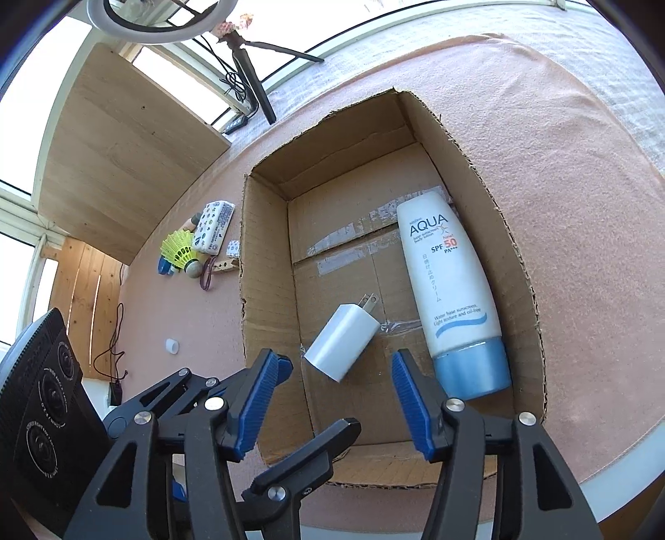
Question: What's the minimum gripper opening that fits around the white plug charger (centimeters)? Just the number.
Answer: 3.1

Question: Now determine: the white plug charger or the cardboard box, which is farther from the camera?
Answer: cardboard box

